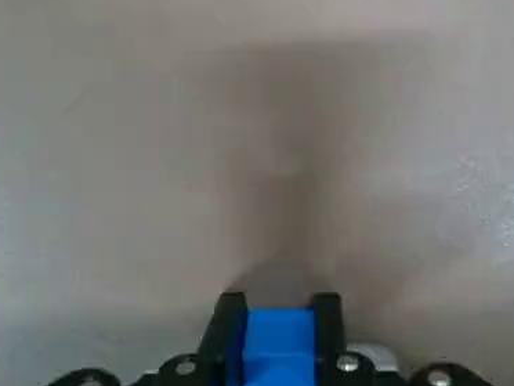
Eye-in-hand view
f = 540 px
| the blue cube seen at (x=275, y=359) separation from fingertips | 2.6 cm |
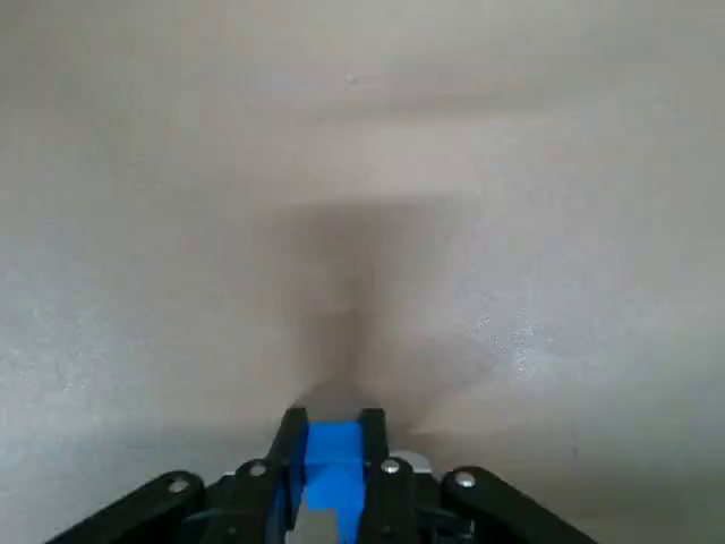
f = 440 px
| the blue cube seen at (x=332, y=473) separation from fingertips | 2.5 cm |
